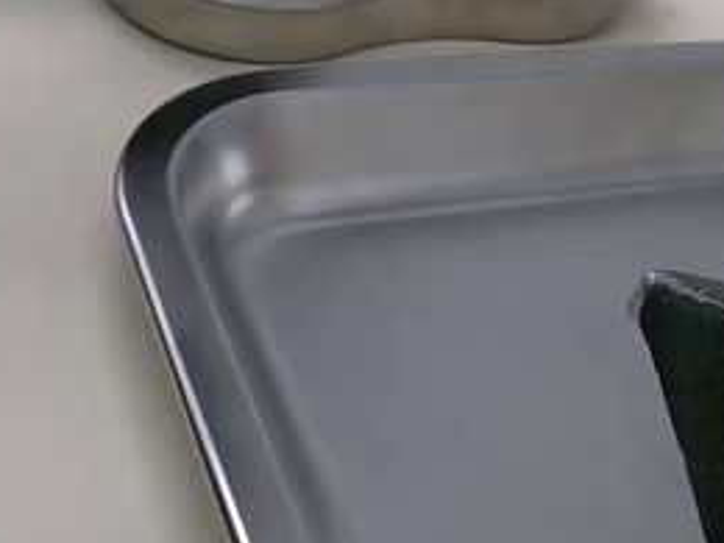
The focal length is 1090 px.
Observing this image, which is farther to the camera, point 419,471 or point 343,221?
point 343,221

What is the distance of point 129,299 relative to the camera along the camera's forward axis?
0.705ft

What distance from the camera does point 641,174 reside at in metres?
0.28

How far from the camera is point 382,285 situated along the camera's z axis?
0.23 m

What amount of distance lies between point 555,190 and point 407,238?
0.04 m

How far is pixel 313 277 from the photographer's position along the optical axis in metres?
0.23

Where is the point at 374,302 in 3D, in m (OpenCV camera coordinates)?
(0.002, 0.007, 0.229)

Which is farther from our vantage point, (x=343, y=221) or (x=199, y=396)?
(x=343, y=221)

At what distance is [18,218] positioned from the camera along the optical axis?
0.745ft

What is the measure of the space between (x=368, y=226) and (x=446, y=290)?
2.4 cm

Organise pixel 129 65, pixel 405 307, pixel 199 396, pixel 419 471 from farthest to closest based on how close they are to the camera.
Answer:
pixel 129 65 → pixel 405 307 → pixel 419 471 → pixel 199 396

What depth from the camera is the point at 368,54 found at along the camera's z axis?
29.8 centimetres

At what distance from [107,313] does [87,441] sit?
0.03m

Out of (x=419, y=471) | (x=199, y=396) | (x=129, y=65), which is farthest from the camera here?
(x=129, y=65)

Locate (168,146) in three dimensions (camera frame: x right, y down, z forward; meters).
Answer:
(-0.040, -0.025, 0.217)

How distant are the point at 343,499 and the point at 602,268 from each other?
9.5 cm

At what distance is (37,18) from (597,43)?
0.543 feet

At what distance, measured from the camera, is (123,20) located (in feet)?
0.99

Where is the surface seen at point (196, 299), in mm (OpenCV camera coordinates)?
(-29, 5, 188)

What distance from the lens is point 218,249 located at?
0.22 metres

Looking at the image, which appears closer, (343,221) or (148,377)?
(148,377)

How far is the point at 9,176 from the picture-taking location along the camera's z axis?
238 millimetres
